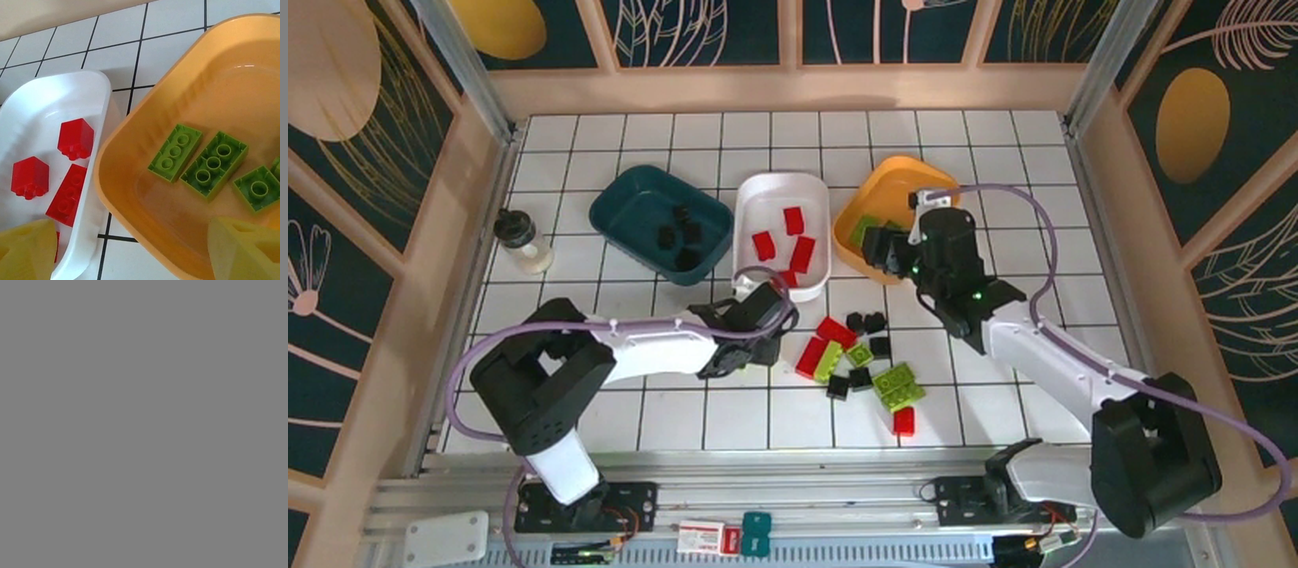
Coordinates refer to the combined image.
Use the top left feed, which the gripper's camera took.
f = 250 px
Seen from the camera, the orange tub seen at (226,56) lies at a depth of 29.5 centimetres.
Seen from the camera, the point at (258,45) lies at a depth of 27.6 centimetres.
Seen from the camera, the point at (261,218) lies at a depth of 21.8 centimetres.
